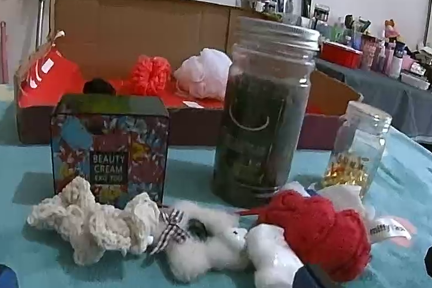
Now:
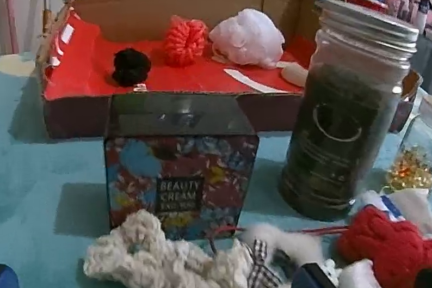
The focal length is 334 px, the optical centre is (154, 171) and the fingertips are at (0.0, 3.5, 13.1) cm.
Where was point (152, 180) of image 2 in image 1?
[86, 153]
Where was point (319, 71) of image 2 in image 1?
[236, 76]
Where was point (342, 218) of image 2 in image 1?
[266, 204]
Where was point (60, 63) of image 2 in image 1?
[37, 87]
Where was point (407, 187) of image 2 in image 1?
[339, 184]
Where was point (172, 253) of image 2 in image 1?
[98, 209]
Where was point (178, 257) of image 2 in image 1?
[101, 211]
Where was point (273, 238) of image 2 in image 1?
[191, 211]
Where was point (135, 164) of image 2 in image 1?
[72, 137]
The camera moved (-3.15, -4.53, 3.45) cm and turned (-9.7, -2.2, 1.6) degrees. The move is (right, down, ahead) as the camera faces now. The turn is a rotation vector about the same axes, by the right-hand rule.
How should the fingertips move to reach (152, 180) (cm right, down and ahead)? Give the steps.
In image 1: (86, 153)
Lens distortion: small
Without the rotation = (86, 153) rotated by (9.7, 2.2, -1.6) degrees = (97, 97)
Shift in y = 97 - 180 = -83 px
Pixels from centre = 97 - 171 = -74 px
Depth = (focal length × move down - pixels from centre × move ahead) / shift = (334 × (-4.53) - (-74) × 3.45) / (-83) = (-1513.02 - (-255.3)) / (-83) = -1257.72 / (-83) = 15.2 cm
Right of the camera = (x - centre x) × depth / focal length = (152 - 154) × 15.2 / 334 = -0.1 cm
Down from the camera = (y - centre y) × depth / focal length = (180 - 171) × 15.2 / 334 = 0.4 cm
From the fingertips = (right, down, depth) - fingertips = (-0.1, 0.4, 15.2) - (0.0, 3.5, 13.1) = (-0.1, -3.1, 2.1) cm
Between the fingers? no
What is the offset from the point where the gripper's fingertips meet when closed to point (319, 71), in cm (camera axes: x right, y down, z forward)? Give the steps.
In image 1: (236, 76)
Lens distortion: too large to triangulate
Depth ≈ 15.9 cm
Right of the camera ≈ 8.9 cm
Down from the camera ≈ -5.4 cm
From the fingertips = (right, down, depth) - fingertips = (8.9, -5.4, 15.9) - (0.0, 3.5, 13.1) = (8.9, -8.9, 2.8) cm
Between the fingers? no
